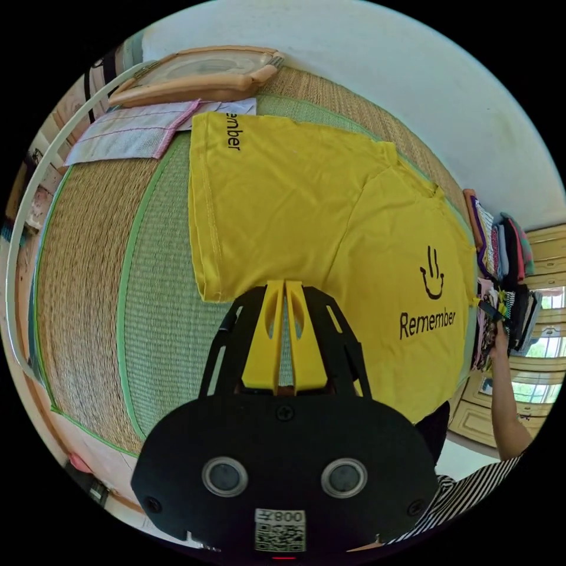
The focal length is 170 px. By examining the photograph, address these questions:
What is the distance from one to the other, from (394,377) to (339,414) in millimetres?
418

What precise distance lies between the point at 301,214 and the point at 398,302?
0.966ft

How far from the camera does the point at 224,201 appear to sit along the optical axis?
0.247 meters

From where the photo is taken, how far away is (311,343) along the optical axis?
7.7cm

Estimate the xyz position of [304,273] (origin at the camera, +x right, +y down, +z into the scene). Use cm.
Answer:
(3.3, -2.5, 27.5)

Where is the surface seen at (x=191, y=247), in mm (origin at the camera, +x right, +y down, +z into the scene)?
(-145, -64, 232)

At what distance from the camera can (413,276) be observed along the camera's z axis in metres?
0.363

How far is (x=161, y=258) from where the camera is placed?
0.220 metres

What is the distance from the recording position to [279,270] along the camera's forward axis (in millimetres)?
264

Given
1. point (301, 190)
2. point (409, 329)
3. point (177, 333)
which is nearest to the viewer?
point (177, 333)

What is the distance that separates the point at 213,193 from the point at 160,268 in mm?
153

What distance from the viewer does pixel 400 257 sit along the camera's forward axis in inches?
13.71

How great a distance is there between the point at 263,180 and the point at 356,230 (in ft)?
0.671

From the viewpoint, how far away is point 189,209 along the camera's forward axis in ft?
0.759

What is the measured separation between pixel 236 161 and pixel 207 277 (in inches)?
8.92

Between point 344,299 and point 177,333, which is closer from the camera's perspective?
point 177,333

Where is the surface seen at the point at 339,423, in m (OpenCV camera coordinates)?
(0.019, 0.046, 0.044)

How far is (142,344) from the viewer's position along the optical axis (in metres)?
0.202

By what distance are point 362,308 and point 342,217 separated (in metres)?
0.184

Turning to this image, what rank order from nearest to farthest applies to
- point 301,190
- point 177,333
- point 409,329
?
1. point 177,333
2. point 301,190
3. point 409,329

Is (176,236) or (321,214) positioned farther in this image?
(321,214)

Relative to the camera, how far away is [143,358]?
7.87 inches

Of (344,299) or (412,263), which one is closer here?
(344,299)
